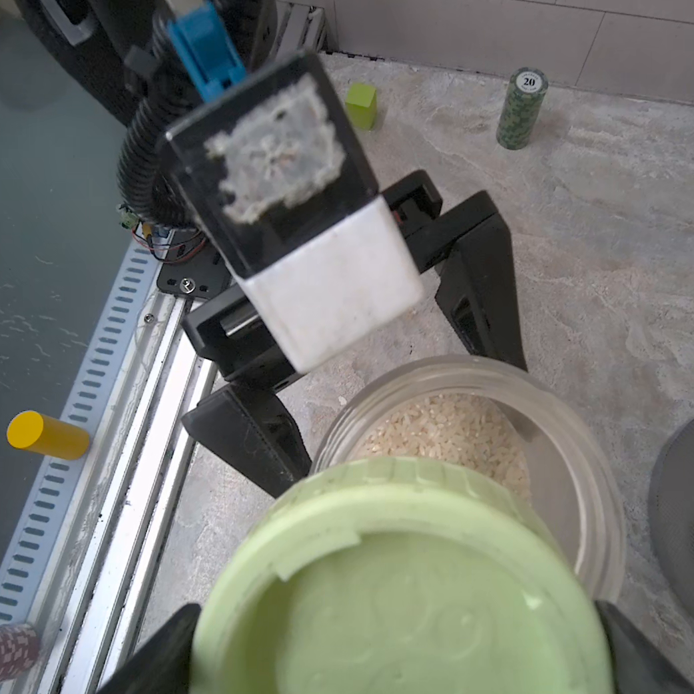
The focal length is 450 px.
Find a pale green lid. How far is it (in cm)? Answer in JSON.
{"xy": [475, 631], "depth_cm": 8.8}
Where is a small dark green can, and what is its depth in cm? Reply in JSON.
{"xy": [528, 84], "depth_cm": 48.4}
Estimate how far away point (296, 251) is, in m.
0.083
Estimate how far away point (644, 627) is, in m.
0.378
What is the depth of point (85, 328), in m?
0.466
